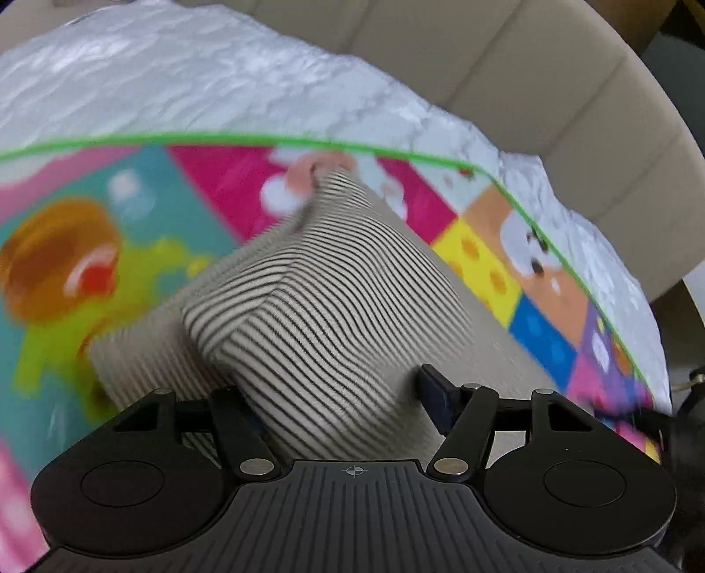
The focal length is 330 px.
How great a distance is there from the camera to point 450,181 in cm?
32.4

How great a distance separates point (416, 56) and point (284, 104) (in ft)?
0.873

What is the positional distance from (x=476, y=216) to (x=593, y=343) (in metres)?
0.203

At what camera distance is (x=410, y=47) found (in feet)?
1.311

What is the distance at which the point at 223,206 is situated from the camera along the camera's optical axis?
0.199m

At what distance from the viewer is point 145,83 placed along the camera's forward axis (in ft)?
0.755

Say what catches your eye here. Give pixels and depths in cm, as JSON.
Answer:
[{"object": "colourful play mat", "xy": [110, 247], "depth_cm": 15.1}]

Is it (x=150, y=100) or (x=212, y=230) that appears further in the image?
(x=150, y=100)

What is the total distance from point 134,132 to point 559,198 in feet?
2.089

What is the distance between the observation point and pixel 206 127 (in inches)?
9.18

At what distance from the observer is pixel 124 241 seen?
0.515 ft

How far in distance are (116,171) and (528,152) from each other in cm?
56.8

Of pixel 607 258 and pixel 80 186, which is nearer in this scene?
pixel 80 186

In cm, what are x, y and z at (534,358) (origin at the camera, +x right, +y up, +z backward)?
(16.2, -5.9, -26.0)

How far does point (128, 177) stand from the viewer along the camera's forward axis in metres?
0.175

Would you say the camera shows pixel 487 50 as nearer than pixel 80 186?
No

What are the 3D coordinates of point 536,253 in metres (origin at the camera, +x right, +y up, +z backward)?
(0.212, 0.044, -0.340)

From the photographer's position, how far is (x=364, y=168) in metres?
0.274
